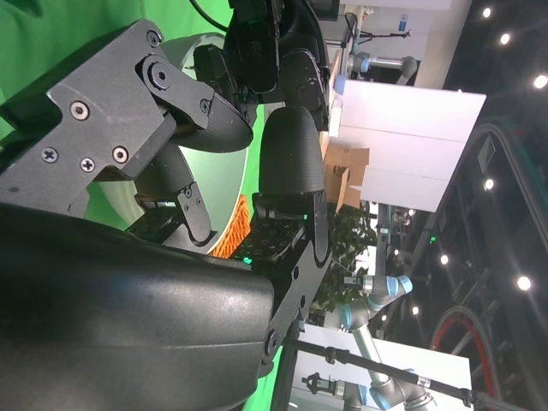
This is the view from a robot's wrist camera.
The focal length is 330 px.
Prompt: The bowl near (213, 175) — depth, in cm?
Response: Roughly 40.1cm from the viewpoint.

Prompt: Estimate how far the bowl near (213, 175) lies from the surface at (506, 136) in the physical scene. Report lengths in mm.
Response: About 4467mm apart.

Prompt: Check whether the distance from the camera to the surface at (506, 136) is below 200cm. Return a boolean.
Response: false

